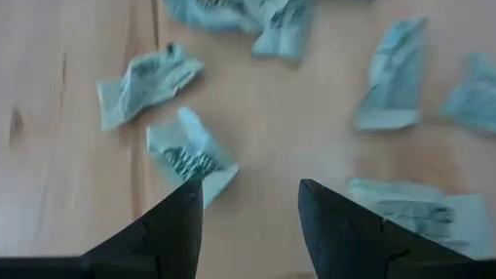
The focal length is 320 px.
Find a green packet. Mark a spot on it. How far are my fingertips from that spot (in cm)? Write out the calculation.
Where the fingertips would meet: pixel (252, 193), depth ≈ 11.0 cm
Green packet: pixel (186, 152), depth ≈ 14.6 cm
Ahead = object depth - fingertip depth = 14.6 - 11.0 = 3.6 cm
Right of the fingertips ≈ -2.7 cm
Down from the fingertips ≈ -1.2 cm
Total distance = √(ahead² + right² + down²) = √(3.6² + (-2.7)² + (-1.2)²) = 4.7 cm
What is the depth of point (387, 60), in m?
0.141
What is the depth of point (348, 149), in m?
0.140
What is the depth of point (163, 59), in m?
0.160
